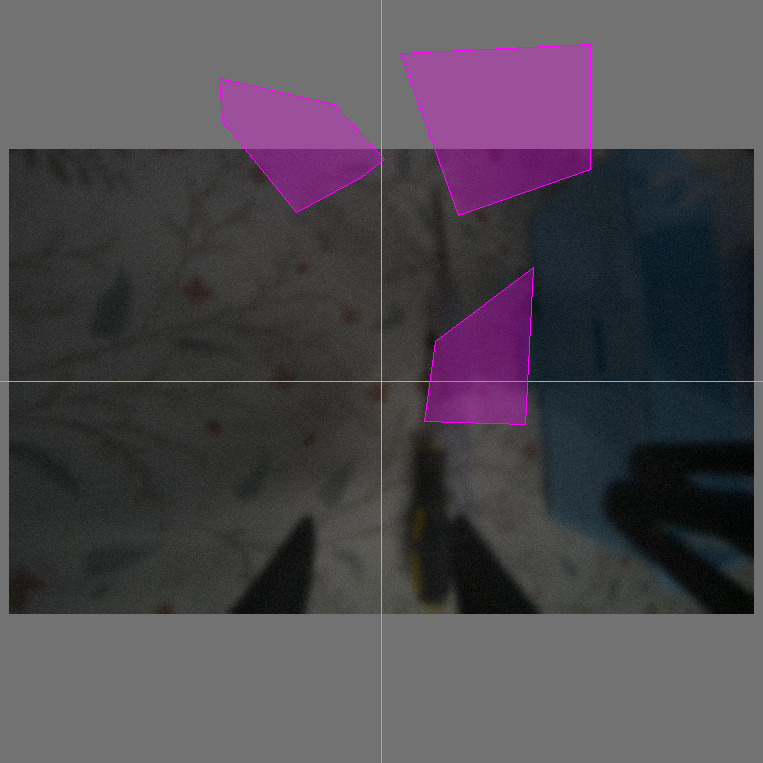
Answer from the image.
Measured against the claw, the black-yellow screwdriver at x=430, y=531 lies right.
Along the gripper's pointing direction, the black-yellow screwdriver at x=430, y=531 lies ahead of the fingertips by 3.8 cm.
